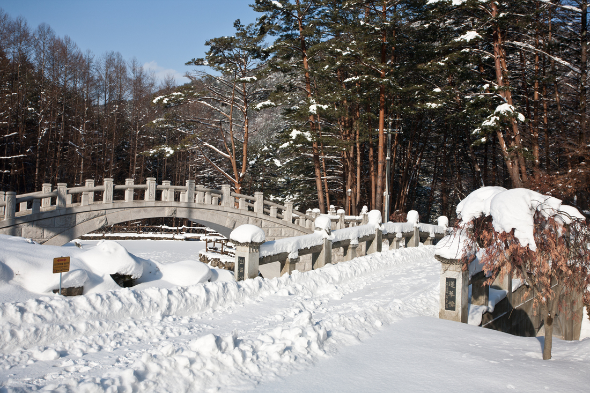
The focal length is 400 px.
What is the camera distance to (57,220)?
15.5 metres

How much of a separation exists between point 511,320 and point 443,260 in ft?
13.9

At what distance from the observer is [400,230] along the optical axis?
53.2 ft

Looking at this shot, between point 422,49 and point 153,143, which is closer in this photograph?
point 422,49

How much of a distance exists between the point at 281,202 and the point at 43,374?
31597 millimetres

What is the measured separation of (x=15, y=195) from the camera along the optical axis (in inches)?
561

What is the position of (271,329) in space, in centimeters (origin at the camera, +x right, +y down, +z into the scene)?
(-35, 201, 602)

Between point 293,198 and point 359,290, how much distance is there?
24.6 meters

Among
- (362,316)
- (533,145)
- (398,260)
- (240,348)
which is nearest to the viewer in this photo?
(240,348)

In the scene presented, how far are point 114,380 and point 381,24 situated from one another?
2054 centimetres

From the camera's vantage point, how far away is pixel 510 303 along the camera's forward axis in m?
10.4

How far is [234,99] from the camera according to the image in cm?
2483

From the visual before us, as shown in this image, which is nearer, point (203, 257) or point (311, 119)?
point (203, 257)

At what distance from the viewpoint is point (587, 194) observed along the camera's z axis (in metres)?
16.2

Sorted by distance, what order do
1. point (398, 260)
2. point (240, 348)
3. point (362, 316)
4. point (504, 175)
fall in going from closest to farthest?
point (240, 348), point (362, 316), point (398, 260), point (504, 175)

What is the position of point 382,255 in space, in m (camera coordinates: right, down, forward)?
(2.87, 1.94, 13.12)

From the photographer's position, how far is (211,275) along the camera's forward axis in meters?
8.63

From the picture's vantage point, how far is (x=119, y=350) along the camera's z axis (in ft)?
16.3

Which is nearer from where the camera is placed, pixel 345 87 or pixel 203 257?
pixel 203 257

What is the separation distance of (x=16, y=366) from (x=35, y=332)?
70cm

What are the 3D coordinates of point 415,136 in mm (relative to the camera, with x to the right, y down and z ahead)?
(9353, -4666, 31000)

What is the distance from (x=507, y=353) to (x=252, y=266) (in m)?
4.99

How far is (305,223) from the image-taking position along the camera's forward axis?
869 inches
